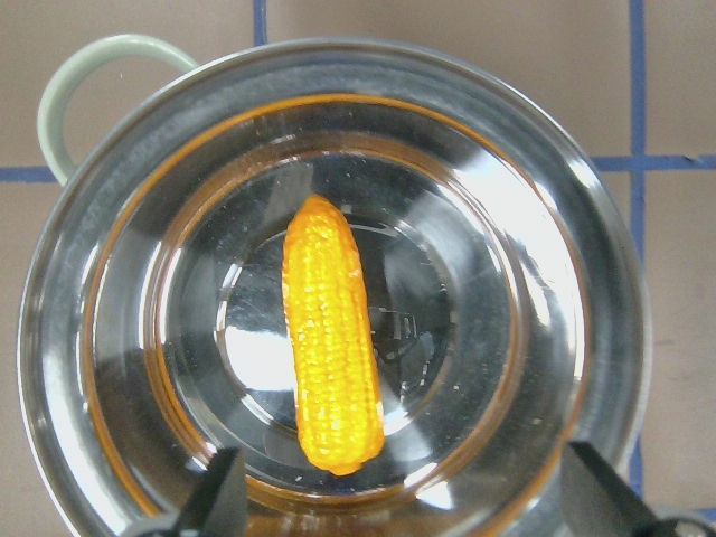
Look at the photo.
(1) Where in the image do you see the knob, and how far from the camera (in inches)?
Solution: not in view
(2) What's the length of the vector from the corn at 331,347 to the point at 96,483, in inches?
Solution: 4.6 inches
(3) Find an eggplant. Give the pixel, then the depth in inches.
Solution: eggplant not visible
